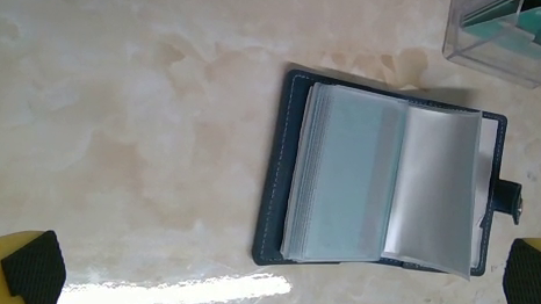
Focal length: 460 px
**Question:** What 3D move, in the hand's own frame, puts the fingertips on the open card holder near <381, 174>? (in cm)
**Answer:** Right 5.6 centimeters, down 8.7 centimeters, forward 14.7 centimeters

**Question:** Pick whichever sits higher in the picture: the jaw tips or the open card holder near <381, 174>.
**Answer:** The open card holder near <381, 174>

